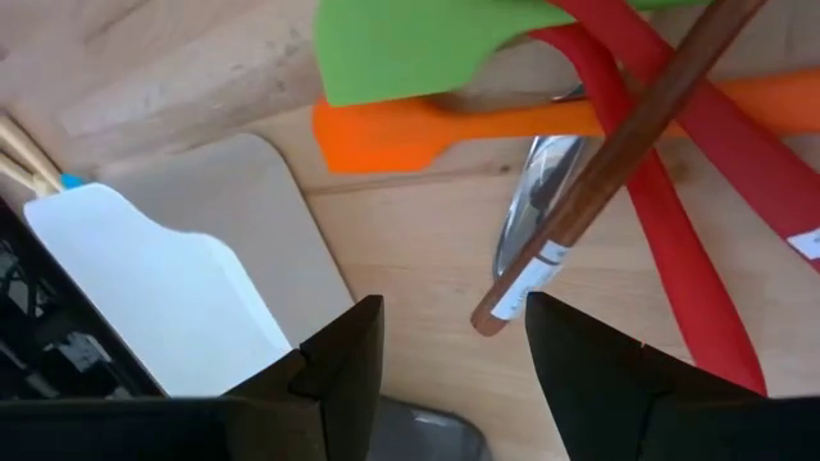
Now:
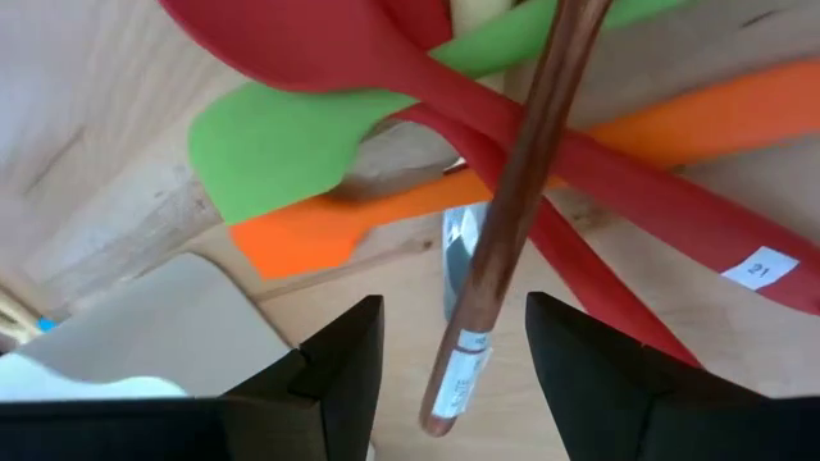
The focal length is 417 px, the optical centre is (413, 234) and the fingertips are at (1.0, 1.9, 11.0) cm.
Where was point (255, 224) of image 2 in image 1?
[345, 113]
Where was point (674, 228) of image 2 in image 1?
[761, 191]
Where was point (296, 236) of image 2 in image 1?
[382, 134]
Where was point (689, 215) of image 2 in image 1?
[780, 182]
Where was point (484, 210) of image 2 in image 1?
[576, 145]
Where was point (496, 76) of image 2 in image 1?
[652, 10]
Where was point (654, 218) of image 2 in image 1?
[749, 183]
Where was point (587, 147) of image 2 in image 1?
[719, 105]
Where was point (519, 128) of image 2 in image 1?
[661, 73]
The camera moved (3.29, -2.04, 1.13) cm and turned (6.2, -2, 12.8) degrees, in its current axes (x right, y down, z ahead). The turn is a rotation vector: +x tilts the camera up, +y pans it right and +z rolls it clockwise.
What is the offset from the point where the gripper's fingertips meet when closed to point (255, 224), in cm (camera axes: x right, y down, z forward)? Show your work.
Match in image 1: (345, 113)
Lens distortion: small
With the camera's turn undone = (345, 113) rotated by (-6.2, 2, -12.8) degrees = (342, 177)
Parallax in x = 342 - 255 = 87 px
Pixels from centre = 342 - 413 = -71 px
Depth = (focal length * move right - pixels from centre * move ahead) / parallax = (417 * 3.29 - (-71) * 1.13) / 87 = (1371.93 - (-80.23)) / 87 = 1452.16 / 87 = 16.7 cm
Right of the camera = (x - centre x) * depth / focal length = (255 - 413) * 16.7 / 417 = -6.3 cm
Down from the camera = (y - centre y) * depth / focal length = (224 - 234) * 16.7 / 417 = -0.4 cm
From the fingertips = (right, down, depth) - fingertips = (-6.3, -0.4, 16.7) - (1.0, 1.9, 11.0) = (-7.3, -2.3, 5.7) cm
Is that point where the fingertips would close? no
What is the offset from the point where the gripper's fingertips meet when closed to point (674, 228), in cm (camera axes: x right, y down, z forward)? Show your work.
Match in image 1: (761, 191)
Lens distortion: small
With the camera's turn undone = (761, 191) rotated by (-6.2, 2, -12.8) degrees = (767, 157)
Parallax in x = 767 - 674 = 93 px
Pixels from centre = 767 - 413 = 354 px
Depth = (focal length * move right - pixels from centre * move ahead) / parallax = (417 * 3.29 - 354 * 1.13) / 93 = (1371.93 - 400.02) / 93 = 971.91 / 93 = 10.5 cm
Right of the camera = (x - centre x) * depth / focal length = (674 - 413) * 10.5 / 417 = 6.6 cm
Down from the camera = (y - centre y) * depth / focal length = (228 - 234) * 10.5 / 417 = -0.2 cm
From the fingertips = (right, down, depth) - fingertips = (6.6, -0.2, 10.5) - (1.0, 1.9, 11.0) = (5.6, -2.1, -0.5) cm
Is that point where the fingertips would close? no
